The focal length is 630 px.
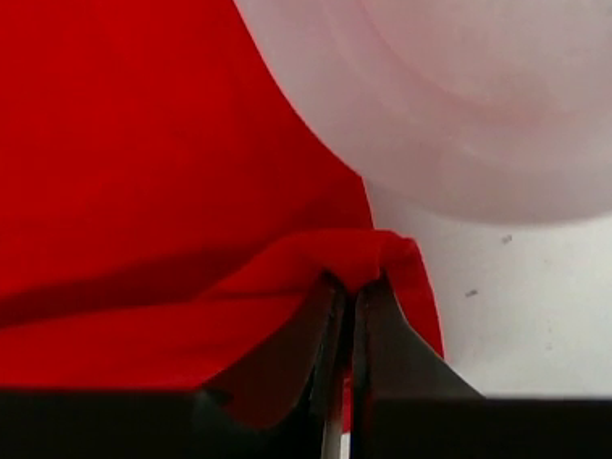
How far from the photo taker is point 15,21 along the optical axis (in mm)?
169

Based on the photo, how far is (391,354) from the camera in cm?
9.0

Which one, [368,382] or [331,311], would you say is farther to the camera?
[331,311]

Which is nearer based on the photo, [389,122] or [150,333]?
[389,122]

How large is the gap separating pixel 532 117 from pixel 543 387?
0.574ft

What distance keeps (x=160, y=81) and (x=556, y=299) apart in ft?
0.477

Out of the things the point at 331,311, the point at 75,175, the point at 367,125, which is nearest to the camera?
the point at 367,125

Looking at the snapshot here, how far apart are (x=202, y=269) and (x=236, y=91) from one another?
2.23 inches

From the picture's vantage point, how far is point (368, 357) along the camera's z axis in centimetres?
8.9

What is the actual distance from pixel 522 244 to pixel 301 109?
0.480ft

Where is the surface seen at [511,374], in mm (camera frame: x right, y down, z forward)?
(75, 53, 224)

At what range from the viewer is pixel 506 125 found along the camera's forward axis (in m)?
0.079

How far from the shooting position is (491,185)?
0.258ft

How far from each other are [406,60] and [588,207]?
31 mm

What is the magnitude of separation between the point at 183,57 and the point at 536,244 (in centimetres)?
12.3

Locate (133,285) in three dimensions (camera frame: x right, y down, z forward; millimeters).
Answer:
(-53, 17, 203)

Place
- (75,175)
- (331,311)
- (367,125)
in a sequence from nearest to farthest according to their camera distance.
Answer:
1. (367,125)
2. (331,311)
3. (75,175)

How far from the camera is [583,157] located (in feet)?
0.259

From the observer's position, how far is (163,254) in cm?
19.9

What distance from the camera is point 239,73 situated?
176 mm

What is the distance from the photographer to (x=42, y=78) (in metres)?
0.176

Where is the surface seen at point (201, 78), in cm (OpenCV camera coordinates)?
(-2.8, -4.1, 17.6)

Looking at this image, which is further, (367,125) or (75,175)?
(75,175)
